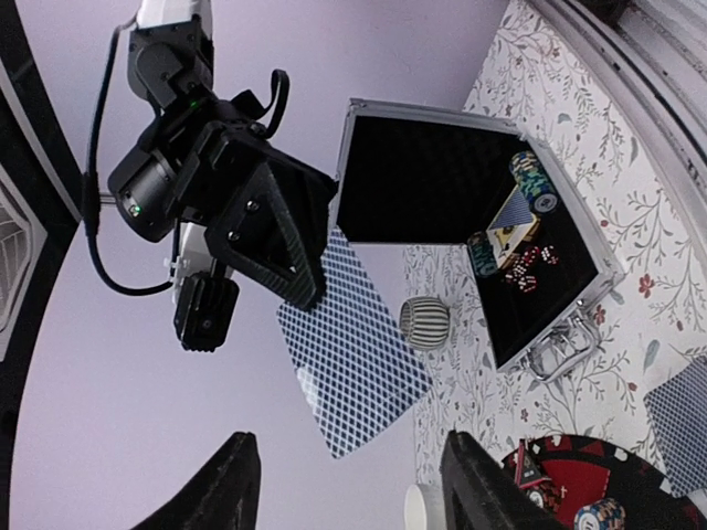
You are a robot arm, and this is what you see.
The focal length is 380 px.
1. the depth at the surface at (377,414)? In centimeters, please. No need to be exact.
about 13 centimeters
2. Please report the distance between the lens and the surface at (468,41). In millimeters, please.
about 588 millimeters
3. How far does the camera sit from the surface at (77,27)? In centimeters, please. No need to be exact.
about 54 centimeters
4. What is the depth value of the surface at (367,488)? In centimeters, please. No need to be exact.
about 70 centimeters
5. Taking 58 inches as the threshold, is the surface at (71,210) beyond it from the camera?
yes
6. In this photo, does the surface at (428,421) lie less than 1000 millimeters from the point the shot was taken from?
yes
